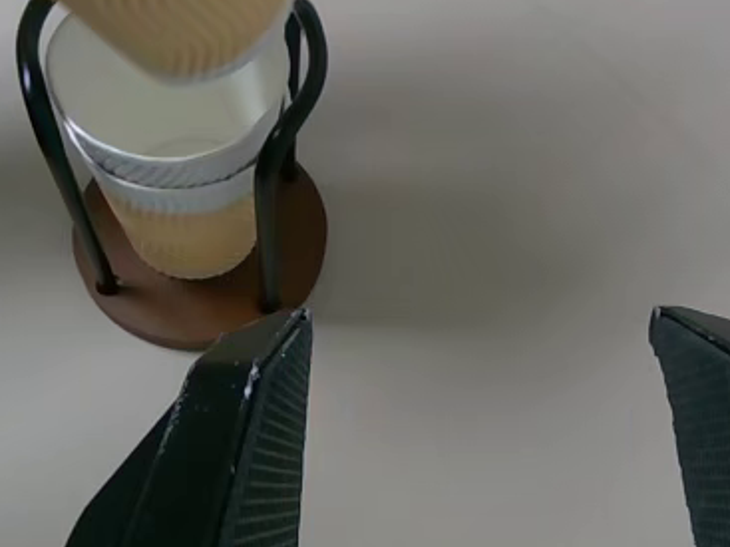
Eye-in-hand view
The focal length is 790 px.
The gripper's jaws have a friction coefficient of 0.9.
Which has more distance from the camera: pixel (213, 241) or pixel (589, 211)? Reply in plain English.
=> As for pixel (589, 211) and pixel (213, 241), the farther away is pixel (589, 211).
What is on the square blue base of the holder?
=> The holder's base is actually round and brown, and a paper cup is on it.
Estimate how far from the lens pixel (54, 82) is. A rough figure will do. Reply in plain English.
=> In this image, the depth of pixel (54, 82) is roughly 23 cm.
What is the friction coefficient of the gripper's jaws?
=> The friction coefficient of the gripper's jaws is 0.9.
depth of pixel (289, 496)
A rough figure will do. Reply in plain English.
=> Pixel (289, 496) sits 8 cm from the camera.
I want the one farther from the camera, pixel (689, 341) or the holder at (299, 241). Reply in plain English.
=> Measured from the camera, the farther of pixel (689, 341) and the holder at (299, 241) is the holder at (299, 241).
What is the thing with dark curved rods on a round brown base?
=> It is a holder with paper cups in it.
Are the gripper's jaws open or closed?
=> Open
